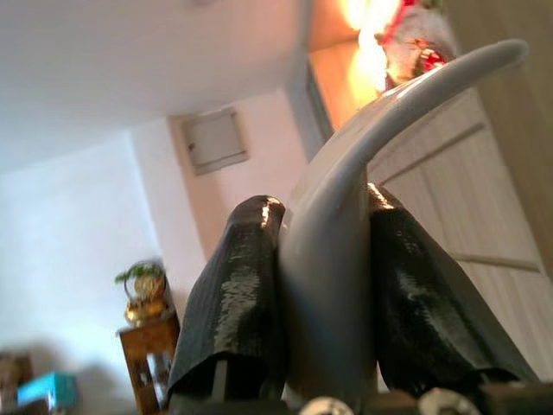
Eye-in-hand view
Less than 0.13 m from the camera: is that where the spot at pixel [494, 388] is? yes
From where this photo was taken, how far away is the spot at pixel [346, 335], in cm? about 6.6 cm
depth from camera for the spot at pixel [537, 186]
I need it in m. about 0.740 m
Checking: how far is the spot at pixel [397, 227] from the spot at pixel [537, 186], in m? about 0.857 m
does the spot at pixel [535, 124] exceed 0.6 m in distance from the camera yes
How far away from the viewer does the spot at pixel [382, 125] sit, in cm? about 6.2 cm
